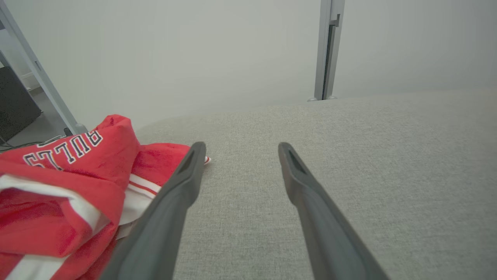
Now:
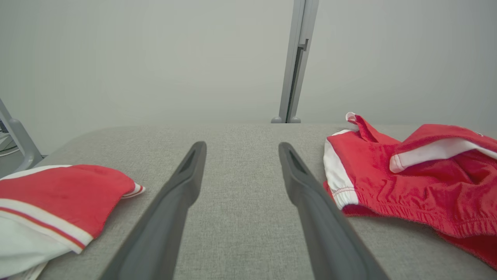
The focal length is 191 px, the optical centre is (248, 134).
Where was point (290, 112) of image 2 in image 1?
[326, 91]
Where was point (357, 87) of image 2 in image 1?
[397, 57]
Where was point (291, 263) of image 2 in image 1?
[352, 208]
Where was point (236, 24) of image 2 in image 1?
[265, 10]
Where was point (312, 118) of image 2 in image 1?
[349, 95]
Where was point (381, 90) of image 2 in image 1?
[425, 57]
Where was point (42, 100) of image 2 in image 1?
[101, 105]
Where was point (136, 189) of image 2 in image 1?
[206, 158]
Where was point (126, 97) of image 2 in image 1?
[171, 94]
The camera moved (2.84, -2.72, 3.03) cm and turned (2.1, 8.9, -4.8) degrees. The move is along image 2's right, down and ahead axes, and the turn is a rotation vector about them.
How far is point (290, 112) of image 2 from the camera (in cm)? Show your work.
In image 1: (326, 91)
Lens distortion: small
Corrected for the turn = (326, 91) rotated by (-2.1, -8.9, 4.8) degrees = (296, 105)
Parallax in y = 105 - 112 = -7 px, too small to triangulate
Depth ≈ 70.1 cm
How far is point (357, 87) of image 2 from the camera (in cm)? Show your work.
In image 1: (397, 57)
Lens distortion: too large to triangulate
Depth ≈ 64.9 cm
